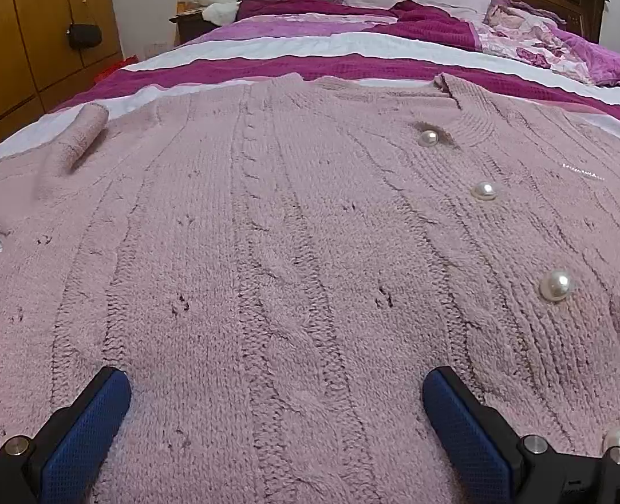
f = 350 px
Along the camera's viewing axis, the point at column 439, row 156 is 8 inches out.
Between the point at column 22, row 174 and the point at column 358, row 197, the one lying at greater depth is the point at column 22, row 174.
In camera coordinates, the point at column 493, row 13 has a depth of 40 inches.
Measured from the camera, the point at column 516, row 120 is 11 inches away.
